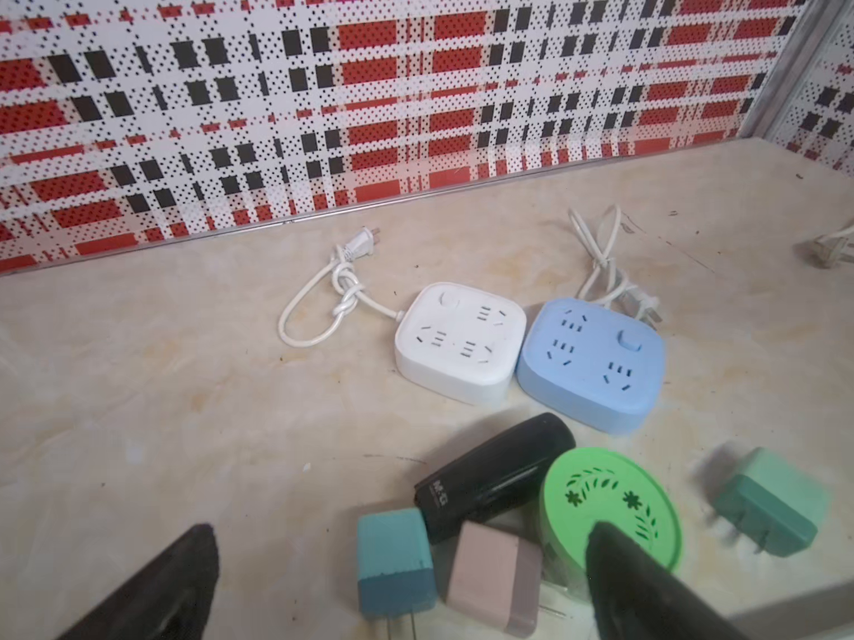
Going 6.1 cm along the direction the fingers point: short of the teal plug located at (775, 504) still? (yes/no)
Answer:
Yes
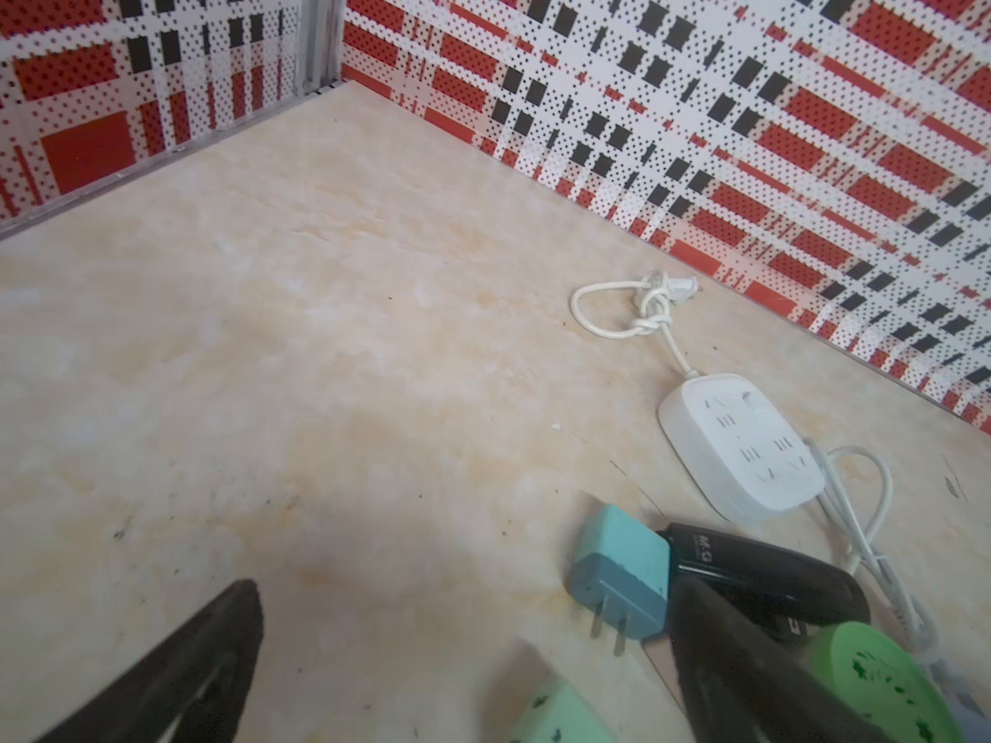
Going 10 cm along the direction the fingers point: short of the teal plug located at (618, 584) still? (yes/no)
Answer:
No
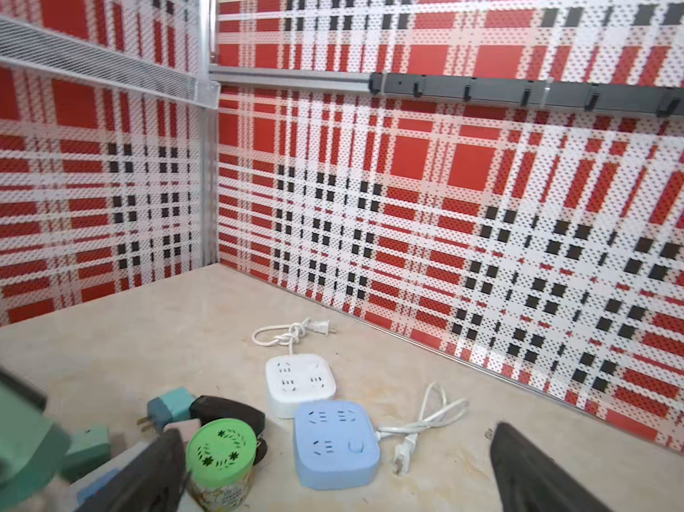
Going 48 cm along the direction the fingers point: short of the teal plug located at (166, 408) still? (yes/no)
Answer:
No
